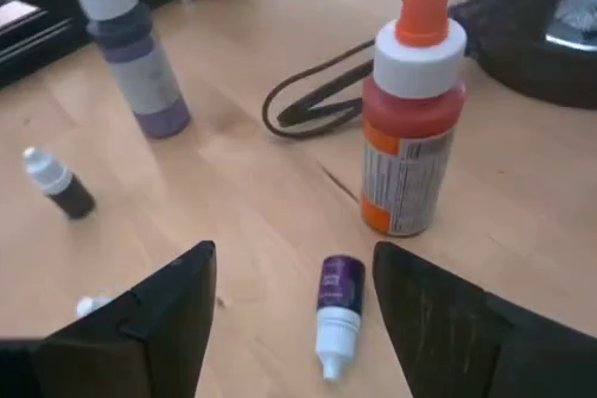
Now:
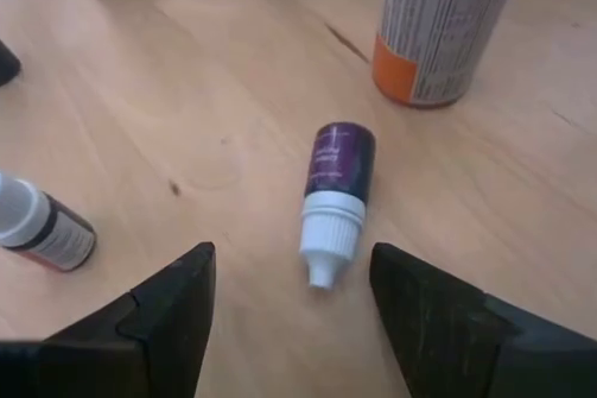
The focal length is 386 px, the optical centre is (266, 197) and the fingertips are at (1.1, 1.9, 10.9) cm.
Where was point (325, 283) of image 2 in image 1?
[335, 375]
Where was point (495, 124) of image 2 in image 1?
[450, 247]
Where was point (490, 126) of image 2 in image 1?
[447, 249]
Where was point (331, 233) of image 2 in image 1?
[337, 338]
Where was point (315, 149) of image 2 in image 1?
[322, 274]
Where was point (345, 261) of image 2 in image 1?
[348, 360]
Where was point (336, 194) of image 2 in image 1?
[339, 309]
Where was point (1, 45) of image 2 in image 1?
[84, 190]
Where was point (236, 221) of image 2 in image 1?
[266, 327]
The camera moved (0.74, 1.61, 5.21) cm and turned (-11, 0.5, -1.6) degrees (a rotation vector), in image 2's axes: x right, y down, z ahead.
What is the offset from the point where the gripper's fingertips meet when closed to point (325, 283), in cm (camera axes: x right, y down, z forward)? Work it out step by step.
In image 1: (335, 375)
Lens distortion: small, but the point shifts too little to triangulate reliably
Depth ≈ 10.2 cm
Right of the camera = (x - centre x) × depth / focal length = (325 - 266) × 10.2 / 386 = 1.6 cm
Down from the camera = (y - centre y) × depth / focal length = (283 - 197) × 10.2 / 386 = 2.3 cm
From the fingertips = (right, down, depth) - fingertips = (1.6, 2.3, 10.2) - (1.1, 1.9, 10.9) = (0.5, 0.4, -0.7) cm
Would closing now pinch that exact spot? yes
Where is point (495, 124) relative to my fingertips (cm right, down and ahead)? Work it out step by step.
In image 1: (450, 247)
Lens distortion: small
With the camera's turn undone = (450, 247) rotated by (11, -0.5, 1.6) degrees = (444, 178)
Parallax in y = 178 - 124 = 54 px
Pixels from centre = 178 - 197 = -19 px
Depth = (focal length × move down - pixels from centre × move ahead) / parallax = (386 × 1.61 - (-19) × 5.21) / 54 = (621.46 - (-98.99)) / 54 = 720.45 / 54 = 13.3 cm
Right of the camera = (x - centre x) × depth / focal length = (495 - 266) × 13.3 / 386 = 7.9 cm
Down from the camera = (y - centre y) × depth / focal length = (124 - 197) × 13.3 / 386 = -2.5 cm
From the fingertips = (right, down, depth) - fingertips = (7.9, -2.5, 13.3) - (1.1, 1.9, 10.9) = (6.8, -4.4, 2.4) cm
Would closing now pinch that exact spot? no
